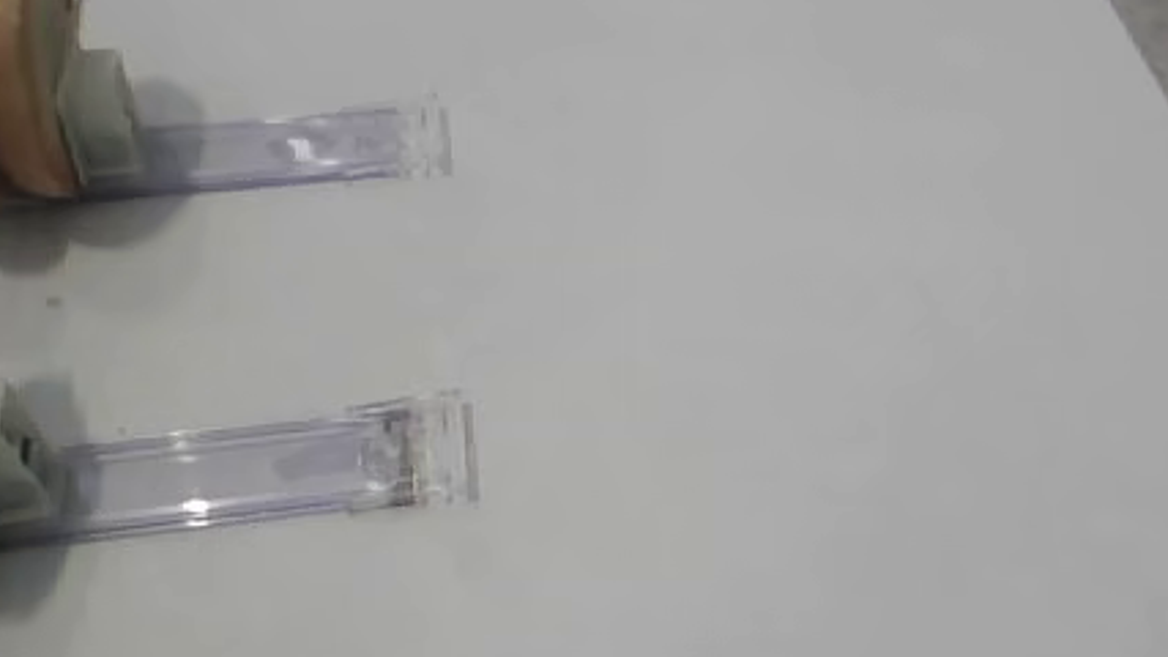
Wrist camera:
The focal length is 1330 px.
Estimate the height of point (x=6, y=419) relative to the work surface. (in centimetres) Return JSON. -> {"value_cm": 3.8}
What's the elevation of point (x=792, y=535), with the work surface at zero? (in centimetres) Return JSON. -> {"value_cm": 0.0}
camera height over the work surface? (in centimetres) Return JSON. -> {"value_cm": 32.2}
